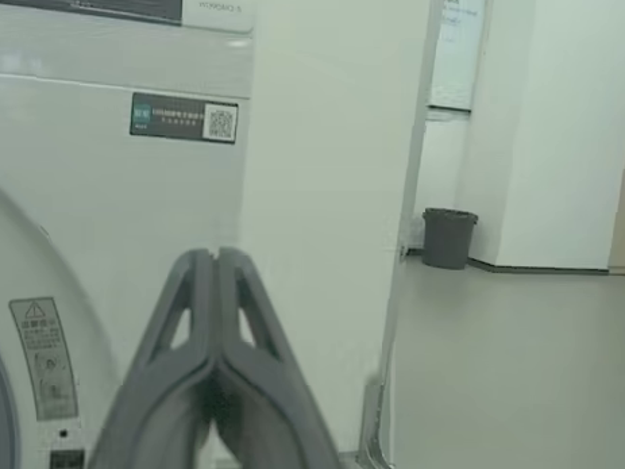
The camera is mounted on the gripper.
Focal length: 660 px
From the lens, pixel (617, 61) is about 12.6 feet away.
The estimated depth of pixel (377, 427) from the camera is 4.4 feet.
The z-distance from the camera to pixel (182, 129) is 1.2 feet.
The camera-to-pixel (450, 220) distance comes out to 12.3 feet.
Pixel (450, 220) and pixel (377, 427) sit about 8.2 feet from each other.
